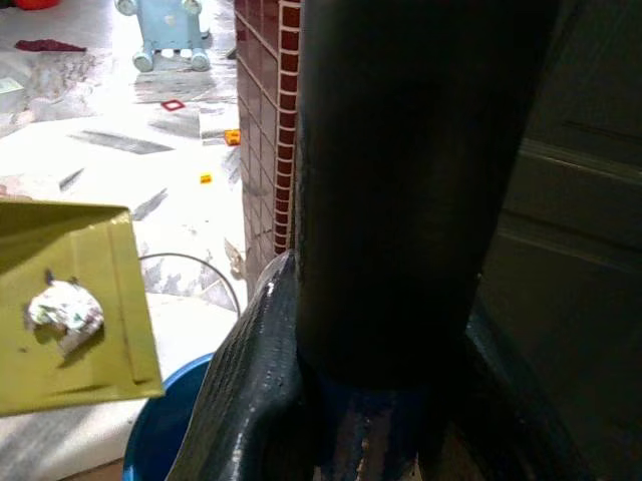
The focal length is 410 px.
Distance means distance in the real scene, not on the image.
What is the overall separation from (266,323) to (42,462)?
0.903 metres

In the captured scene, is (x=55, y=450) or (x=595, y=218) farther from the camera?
(x=55, y=450)

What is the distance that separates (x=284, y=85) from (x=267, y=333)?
362mm

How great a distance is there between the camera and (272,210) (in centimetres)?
52.1

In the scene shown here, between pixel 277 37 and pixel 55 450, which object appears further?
pixel 55 450

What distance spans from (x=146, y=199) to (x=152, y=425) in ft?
2.595

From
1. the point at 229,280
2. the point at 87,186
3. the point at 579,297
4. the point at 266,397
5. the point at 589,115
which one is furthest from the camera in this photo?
the point at 87,186

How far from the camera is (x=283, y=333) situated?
6.1cm

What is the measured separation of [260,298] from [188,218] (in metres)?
1.138

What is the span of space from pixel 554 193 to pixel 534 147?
6.0 cm

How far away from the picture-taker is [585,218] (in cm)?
43.4

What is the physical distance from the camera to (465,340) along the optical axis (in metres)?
0.062

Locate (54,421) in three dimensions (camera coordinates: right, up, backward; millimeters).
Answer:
(-503, -344, -766)

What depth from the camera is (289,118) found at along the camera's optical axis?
16.13 inches

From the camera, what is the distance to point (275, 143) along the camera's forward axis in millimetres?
448

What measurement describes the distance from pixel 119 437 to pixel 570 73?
0.879 meters

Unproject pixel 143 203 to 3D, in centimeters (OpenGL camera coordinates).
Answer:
(-51.4, 9.8, -117.2)

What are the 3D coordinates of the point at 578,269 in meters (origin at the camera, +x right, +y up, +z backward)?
(0.298, -0.036, -0.476)

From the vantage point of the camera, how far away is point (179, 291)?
38.37 inches

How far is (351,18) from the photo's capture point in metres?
0.054

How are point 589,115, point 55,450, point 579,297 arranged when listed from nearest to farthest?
point 589,115
point 579,297
point 55,450

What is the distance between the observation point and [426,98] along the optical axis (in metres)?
0.059
